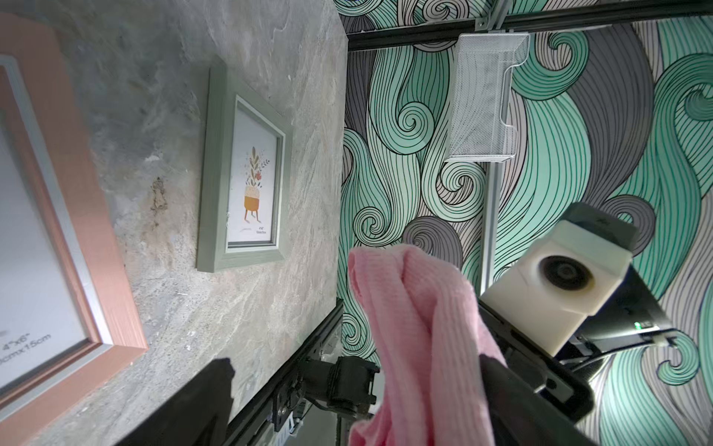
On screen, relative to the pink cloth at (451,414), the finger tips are higher.
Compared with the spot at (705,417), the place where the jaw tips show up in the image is higher.
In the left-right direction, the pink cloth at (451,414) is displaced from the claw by 2.8 cm right.
